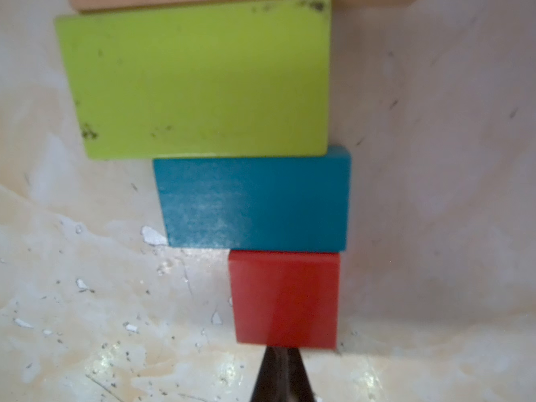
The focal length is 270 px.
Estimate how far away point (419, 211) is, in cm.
7.9
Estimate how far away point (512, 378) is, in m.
0.095
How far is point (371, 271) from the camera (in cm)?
8.7
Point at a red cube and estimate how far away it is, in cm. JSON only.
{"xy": [285, 286], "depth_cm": 7.5}
